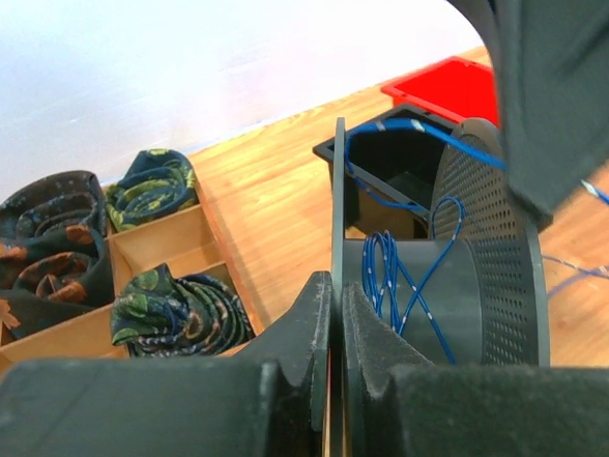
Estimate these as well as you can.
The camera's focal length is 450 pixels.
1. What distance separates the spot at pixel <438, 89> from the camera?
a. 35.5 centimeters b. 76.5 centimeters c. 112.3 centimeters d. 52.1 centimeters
d
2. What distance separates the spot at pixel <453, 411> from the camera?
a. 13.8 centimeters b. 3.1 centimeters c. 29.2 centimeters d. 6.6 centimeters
b
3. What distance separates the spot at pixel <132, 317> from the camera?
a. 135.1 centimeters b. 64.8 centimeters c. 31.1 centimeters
c
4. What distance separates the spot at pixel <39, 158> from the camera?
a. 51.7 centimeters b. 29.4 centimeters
a
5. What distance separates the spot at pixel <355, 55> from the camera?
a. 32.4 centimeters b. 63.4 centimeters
b
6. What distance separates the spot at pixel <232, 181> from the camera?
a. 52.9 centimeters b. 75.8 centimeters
a
